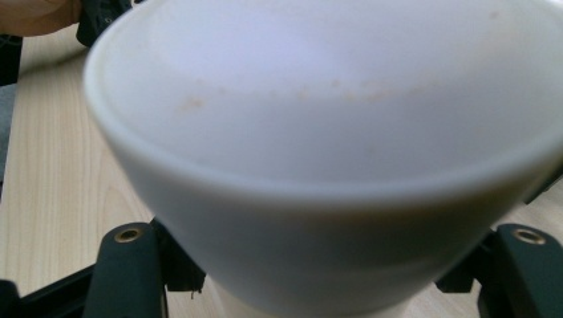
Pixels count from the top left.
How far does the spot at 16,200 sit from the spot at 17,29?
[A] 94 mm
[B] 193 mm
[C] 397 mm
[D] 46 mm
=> B
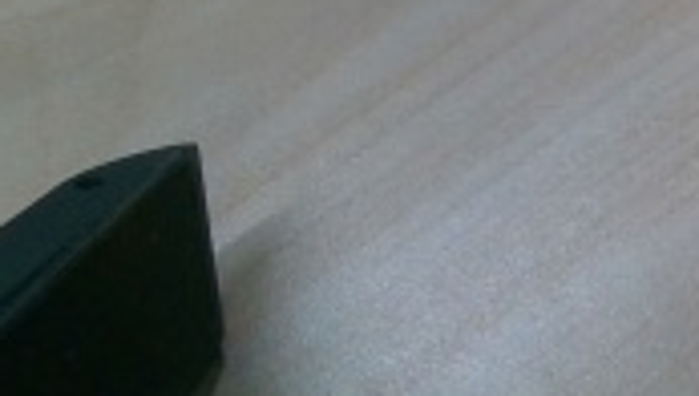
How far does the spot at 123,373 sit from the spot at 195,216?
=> 18 mm.
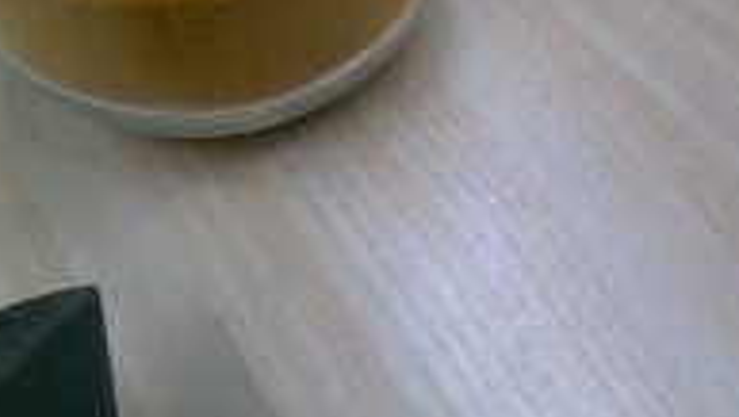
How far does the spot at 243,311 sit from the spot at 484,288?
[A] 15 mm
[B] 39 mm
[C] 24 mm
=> B
